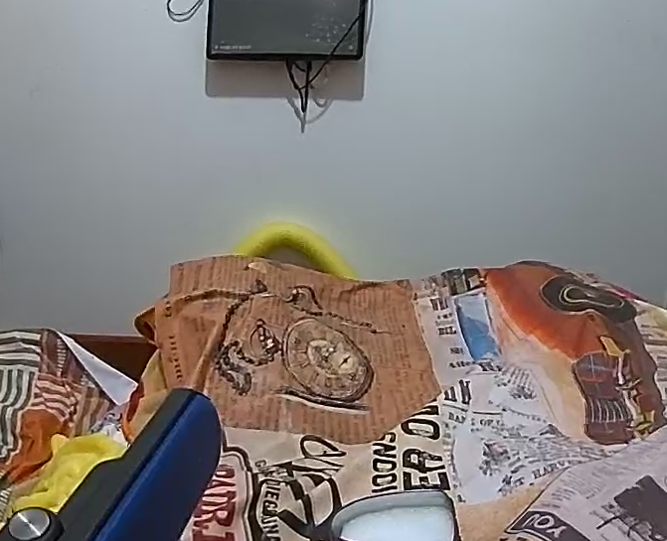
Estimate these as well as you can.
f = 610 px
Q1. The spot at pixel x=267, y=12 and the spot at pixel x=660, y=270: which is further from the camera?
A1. It would be the spot at pixel x=660, y=270.

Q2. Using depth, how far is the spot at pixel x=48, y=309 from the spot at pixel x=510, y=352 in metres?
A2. About 1.41 m apart.

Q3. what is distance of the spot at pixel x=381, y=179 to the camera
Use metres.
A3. Close to 1.60 m.

